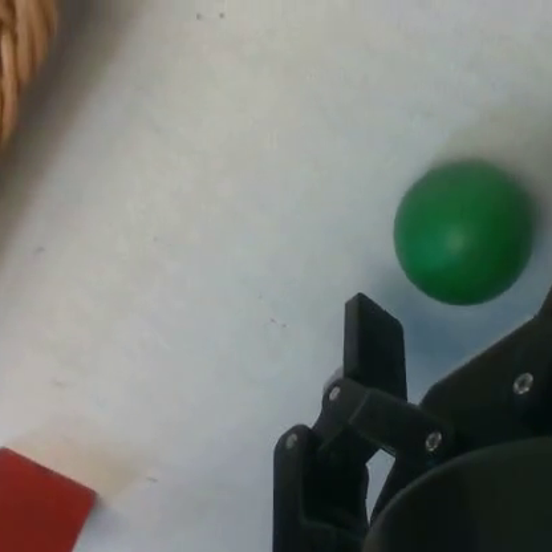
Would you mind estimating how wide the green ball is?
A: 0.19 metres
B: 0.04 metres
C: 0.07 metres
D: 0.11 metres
B
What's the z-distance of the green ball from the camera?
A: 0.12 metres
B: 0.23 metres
B
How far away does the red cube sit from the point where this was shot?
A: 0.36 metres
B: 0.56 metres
A
